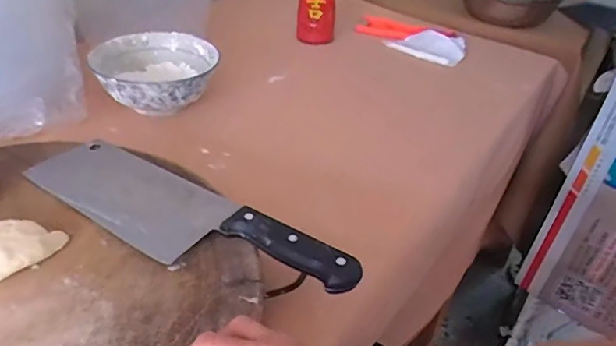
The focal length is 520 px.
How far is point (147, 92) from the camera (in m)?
0.604
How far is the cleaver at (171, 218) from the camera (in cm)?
40.5
